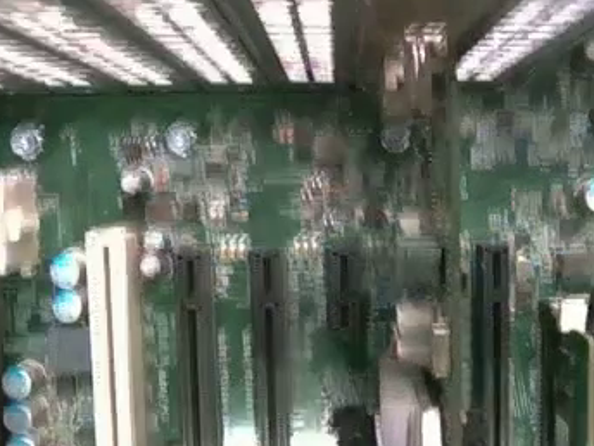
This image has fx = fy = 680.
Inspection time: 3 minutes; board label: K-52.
Depth estimate for the motherboard at [342, 254], please. In centimetres, please. Roughly is fine.
Answer:
18 centimetres
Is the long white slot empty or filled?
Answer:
It looks empty.
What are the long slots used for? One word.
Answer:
Expansion
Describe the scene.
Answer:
A blurry close-up shows a green circuit board fitted with long expansion slots, one of them white and the others dark. Small round capacitors and many tiny components are scattered over the board. Bright slatted openings run along the top of the view.
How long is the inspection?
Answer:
The inspection takes 3 minutes.
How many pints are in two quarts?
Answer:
There are four pints in two quarts.
